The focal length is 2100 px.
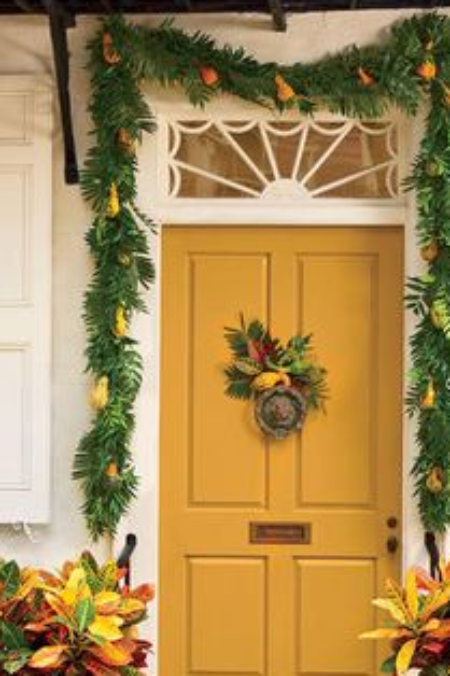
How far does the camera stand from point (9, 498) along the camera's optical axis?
887cm

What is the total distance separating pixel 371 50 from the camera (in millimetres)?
8900

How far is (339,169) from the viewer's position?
9100 mm

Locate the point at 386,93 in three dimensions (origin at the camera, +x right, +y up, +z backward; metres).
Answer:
(0.68, 1.02, -8.85)

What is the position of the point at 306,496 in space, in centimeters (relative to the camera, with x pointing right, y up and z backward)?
(35, -68, -904)

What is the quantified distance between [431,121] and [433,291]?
2.33 feet

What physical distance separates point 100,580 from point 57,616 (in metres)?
0.36

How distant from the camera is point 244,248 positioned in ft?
29.8

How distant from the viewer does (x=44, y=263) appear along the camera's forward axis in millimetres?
8913

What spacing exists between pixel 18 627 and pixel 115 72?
245 cm

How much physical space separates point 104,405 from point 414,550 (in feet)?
4.72

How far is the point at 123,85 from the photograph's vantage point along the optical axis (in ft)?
29.0

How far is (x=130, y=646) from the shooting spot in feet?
25.7

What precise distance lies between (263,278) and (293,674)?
5.60 ft

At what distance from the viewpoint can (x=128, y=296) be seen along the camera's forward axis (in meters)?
8.84

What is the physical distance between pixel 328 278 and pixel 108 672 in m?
2.19

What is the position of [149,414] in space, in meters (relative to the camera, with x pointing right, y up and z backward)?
(-0.32, -0.33, -8.96)

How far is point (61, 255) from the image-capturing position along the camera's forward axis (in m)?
8.97
